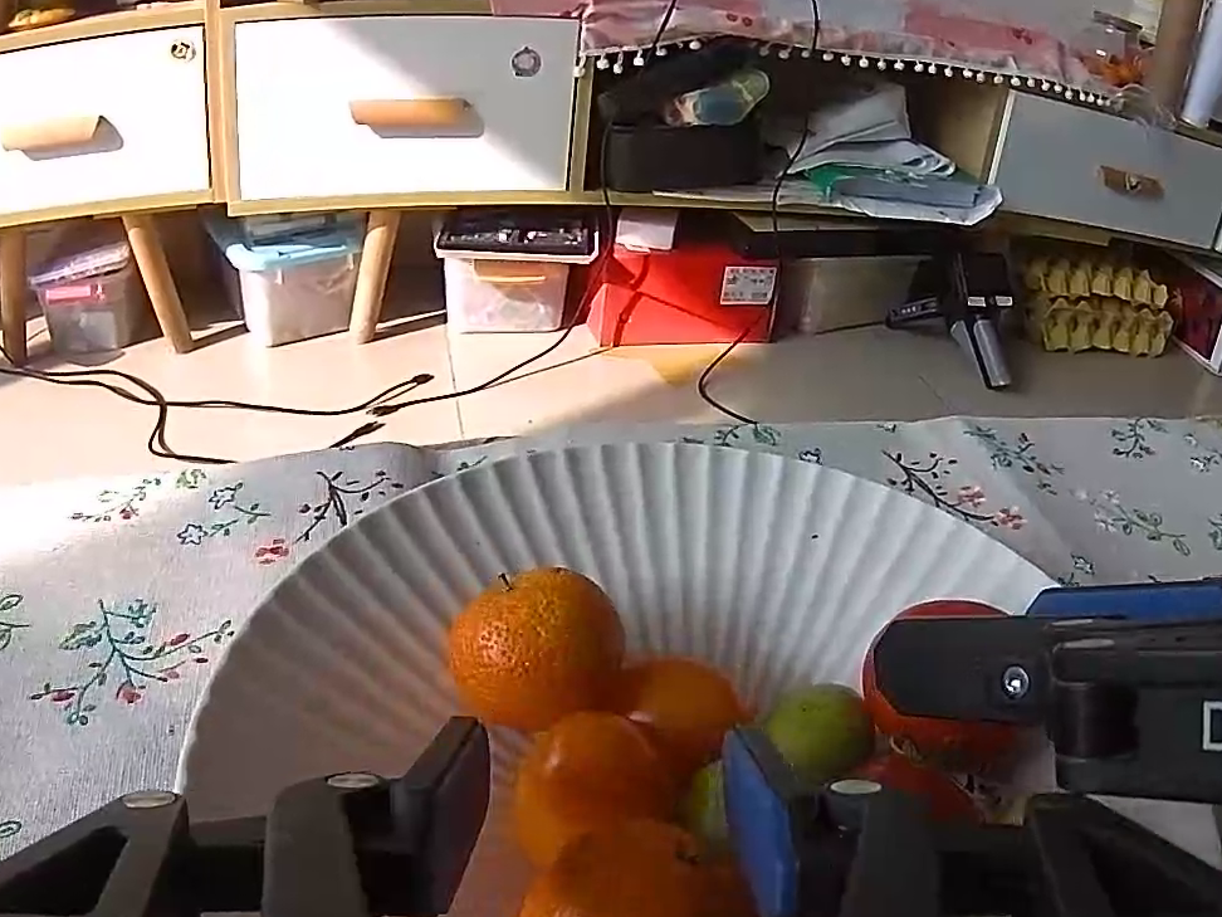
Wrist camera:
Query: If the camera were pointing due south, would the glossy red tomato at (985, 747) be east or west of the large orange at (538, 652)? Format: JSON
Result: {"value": "west"}
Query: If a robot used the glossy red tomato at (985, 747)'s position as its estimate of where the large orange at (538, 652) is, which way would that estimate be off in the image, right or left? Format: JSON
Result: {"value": "right"}
